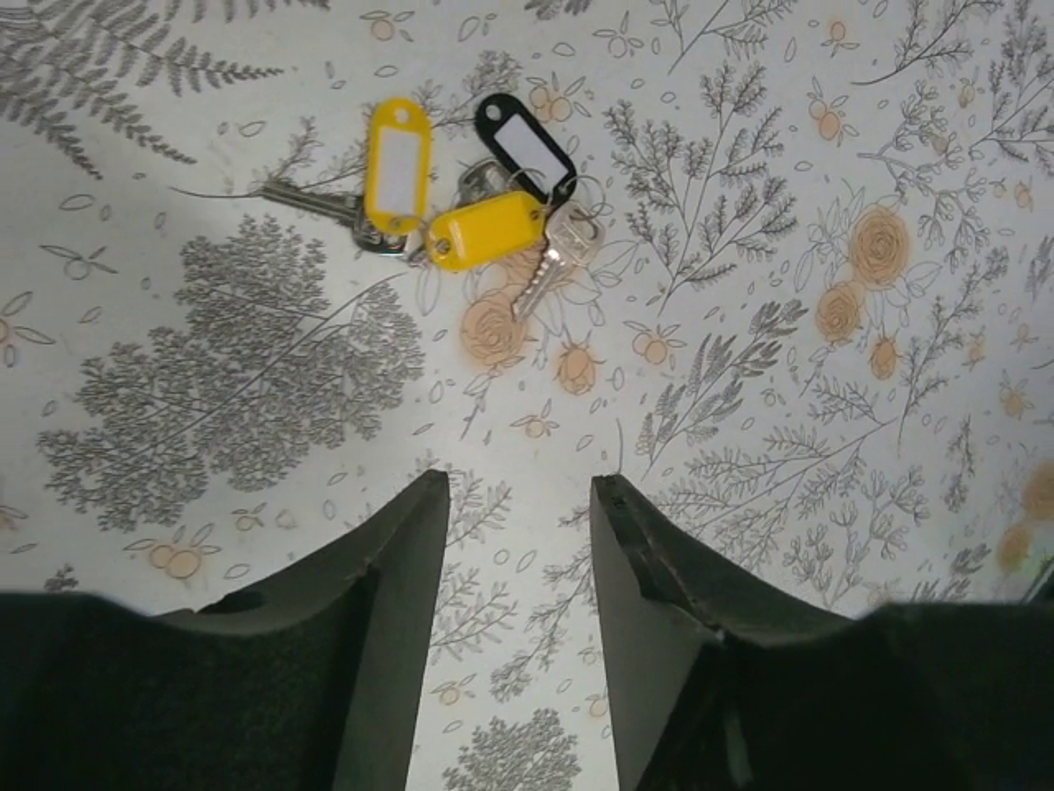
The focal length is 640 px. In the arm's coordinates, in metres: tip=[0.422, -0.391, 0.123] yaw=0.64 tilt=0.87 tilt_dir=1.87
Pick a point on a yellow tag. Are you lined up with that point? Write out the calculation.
Yellow tag: pixel (499, 226)
Going straight down, the gripper lands at: (416, 435)
Error right in the image ~ 0.031 m
Error up in the image ~ 0.080 m
Image right, in the arm's axes = (cos(yaw), sin(yaw)) = (cos(0.64), sin(0.64)) = (0.802, 0.597)
Image up, in the arm's axes = (-sin(yaw), cos(yaw)) = (-0.597, 0.802)
Move = error right * image right + error up * image up = 0.031 * (0.802, 0.597) + 0.080 * (-0.597, 0.802) = (-0.023, 0.083) m
New position = tip + move = (0.422, -0.391) + (-0.023, 0.083) = (0.399, -0.308) m
Length of the move = sqrt((-0.023)**2 + 0.083**2) = 0.086 m
Lined up (within 0.02 m)? 0.086 >= 0.02, so no
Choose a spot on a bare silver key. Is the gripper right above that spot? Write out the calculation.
Bare silver key: pixel (572, 231)
Going straight down, the gripper lands at: (416, 435)
Error right in the image ~ 0.063 m
Error up in the image ~ 0.081 m
Image right, in the arm's axes = (cos(yaw), sin(yaw)) = (cos(0.64), sin(0.64)) = (0.802, 0.597)
Image up, in the arm's axes = (-sin(yaw), cos(yaw)) = (-0.597, 0.802)
Move = error right * image right + error up * image up = 0.063 * (0.802, 0.597) + 0.081 * (-0.597, 0.802) = (0.002, 0.103) m
New position = tip + move = (0.422, -0.391) + (0.002, 0.103) = (0.424, -0.288) m
Length of the move = sqrt(0.002**2 + 0.103**2) = 0.103 m
Lined up (within 0.02 m)? 0.103 >= 0.02, so no
